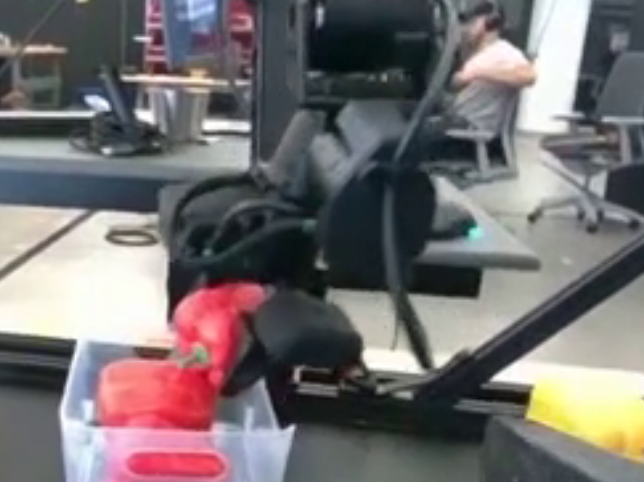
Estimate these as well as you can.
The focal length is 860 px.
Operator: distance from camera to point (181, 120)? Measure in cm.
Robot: 121.9
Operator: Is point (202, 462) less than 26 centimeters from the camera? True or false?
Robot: false
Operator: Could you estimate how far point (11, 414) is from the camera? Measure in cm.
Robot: 64.3
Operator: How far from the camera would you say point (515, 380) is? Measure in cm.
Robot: 78.2
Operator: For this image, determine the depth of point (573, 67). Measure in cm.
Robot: 581.5
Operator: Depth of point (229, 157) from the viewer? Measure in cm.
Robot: 113.0
